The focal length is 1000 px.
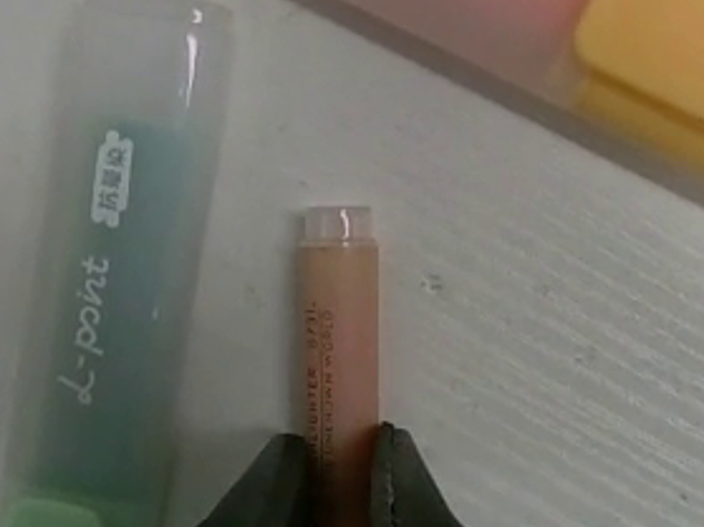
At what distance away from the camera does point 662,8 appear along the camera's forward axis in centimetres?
13.0

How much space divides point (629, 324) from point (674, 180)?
22 millimetres

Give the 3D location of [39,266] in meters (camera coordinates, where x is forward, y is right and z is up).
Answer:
(0.154, -0.048, -0.001)

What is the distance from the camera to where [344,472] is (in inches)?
5.69

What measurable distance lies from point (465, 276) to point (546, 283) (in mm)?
12

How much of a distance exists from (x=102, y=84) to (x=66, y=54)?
0.044 ft

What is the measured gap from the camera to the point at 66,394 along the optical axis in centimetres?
14.8

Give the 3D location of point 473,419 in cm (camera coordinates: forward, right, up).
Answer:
(14.9, 1.8, -2.4)

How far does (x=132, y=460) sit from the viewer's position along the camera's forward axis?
0.476 feet

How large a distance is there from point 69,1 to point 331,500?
8.4 cm

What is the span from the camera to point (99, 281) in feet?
0.474

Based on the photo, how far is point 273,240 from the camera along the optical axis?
151 millimetres

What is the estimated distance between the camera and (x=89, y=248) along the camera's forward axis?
0.473 ft

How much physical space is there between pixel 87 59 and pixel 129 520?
0.067 m

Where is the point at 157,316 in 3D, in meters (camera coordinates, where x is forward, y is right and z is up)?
(0.145, -0.028, -0.008)

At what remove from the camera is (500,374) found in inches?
5.83

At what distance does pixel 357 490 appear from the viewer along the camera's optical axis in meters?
0.145

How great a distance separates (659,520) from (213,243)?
3.11 inches
